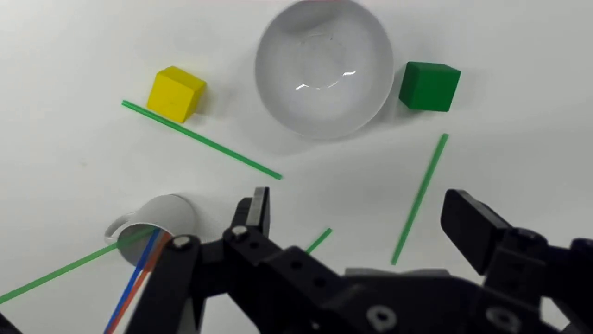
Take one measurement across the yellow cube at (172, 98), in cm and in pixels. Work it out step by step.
Actual size ≈ 6.3 cm
Endpoints: (164, 116), (185, 71)
Size in the image = √((185 − 164)² + (116 − 71)²) = 50 px
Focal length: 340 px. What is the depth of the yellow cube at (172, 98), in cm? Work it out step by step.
Depth = focal length × actual size / size in the image = 340 × 6.3 / 50 = 42.8 cm
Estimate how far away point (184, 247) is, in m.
0.105
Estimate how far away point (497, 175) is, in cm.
50.1
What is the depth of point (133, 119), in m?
0.474
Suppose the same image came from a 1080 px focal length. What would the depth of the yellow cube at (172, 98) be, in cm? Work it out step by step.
Depth = focal length × actual size / size in the image = 1080 × 6.3 / 50 = 136.1 cm
